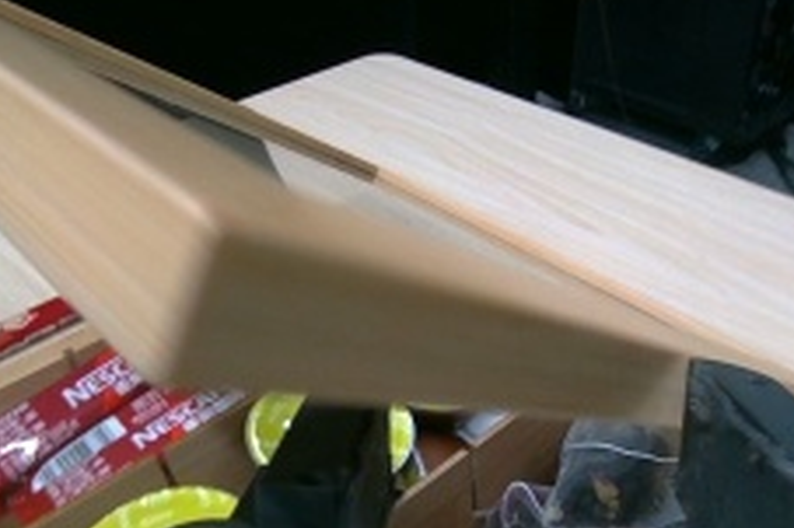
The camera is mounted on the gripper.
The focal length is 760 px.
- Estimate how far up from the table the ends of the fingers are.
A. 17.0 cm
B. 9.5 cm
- A. 17.0 cm
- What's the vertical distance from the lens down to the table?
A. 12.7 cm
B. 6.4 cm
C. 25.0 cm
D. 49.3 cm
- C. 25.0 cm
